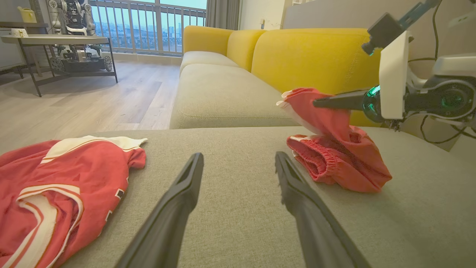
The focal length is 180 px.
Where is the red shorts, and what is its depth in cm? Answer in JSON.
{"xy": [337, 163], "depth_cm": 27.1}
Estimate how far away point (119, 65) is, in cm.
290.9
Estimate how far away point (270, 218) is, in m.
0.242
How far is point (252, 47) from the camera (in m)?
1.649
